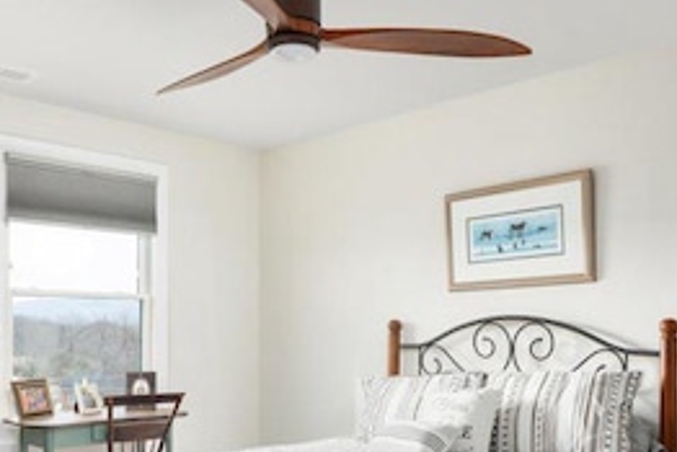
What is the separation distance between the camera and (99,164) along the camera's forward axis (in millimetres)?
4625

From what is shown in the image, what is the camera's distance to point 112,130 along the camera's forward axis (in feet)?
15.4

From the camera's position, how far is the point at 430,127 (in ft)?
14.7

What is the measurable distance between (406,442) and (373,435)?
15.0 inches

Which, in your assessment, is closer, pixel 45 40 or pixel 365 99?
pixel 45 40

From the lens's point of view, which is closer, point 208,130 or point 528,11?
point 528,11

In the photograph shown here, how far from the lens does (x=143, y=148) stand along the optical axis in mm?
4830

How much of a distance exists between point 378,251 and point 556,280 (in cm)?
119

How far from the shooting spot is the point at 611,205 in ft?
12.0

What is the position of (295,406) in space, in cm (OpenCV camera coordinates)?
(-28, 118, 496)

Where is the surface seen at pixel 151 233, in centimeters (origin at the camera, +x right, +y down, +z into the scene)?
(-115, 6, 482)

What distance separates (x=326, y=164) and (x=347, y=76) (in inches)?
43.6

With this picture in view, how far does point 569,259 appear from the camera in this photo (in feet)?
12.3

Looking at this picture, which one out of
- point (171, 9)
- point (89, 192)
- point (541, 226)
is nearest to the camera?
point (171, 9)

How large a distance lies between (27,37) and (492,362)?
8.71ft

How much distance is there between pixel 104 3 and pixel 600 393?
8.24 feet

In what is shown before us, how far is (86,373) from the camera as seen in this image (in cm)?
446

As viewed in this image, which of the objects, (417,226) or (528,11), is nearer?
(528,11)

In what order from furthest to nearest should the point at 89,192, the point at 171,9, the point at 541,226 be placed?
the point at 89,192
the point at 541,226
the point at 171,9

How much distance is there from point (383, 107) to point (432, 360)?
4.69 ft

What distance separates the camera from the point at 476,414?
10.6ft

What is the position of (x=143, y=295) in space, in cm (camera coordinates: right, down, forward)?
(-120, 44, 478)

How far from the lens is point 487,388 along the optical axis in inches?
133
